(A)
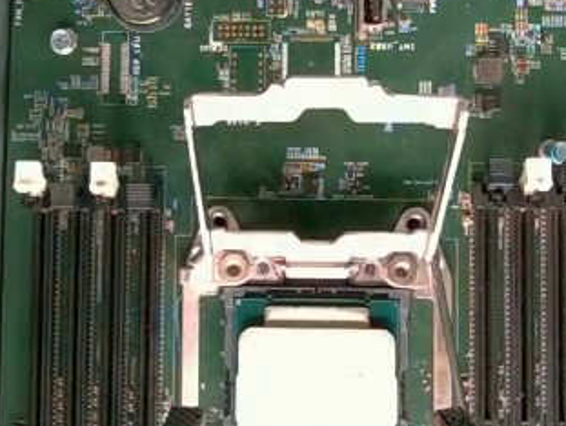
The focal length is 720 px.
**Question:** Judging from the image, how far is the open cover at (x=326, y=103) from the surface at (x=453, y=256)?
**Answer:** 3.0 inches.

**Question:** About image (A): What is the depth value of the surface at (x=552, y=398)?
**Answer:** 8.0 inches.

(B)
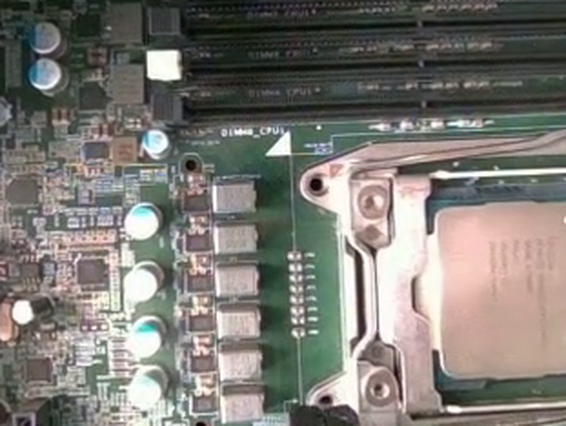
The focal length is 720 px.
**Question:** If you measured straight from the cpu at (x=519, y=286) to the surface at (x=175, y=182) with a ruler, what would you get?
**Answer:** 3.5 inches.

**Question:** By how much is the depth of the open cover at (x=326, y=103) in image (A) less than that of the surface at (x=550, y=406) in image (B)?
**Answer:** 1.4 inches.

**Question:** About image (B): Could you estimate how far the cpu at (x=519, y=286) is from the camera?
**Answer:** 7.1 inches.

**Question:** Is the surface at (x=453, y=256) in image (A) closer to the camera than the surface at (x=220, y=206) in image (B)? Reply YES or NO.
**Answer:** NO.

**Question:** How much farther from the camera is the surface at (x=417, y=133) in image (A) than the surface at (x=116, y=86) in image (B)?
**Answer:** 1.1 inches.

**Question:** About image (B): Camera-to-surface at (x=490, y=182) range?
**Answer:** 7.2 inches.

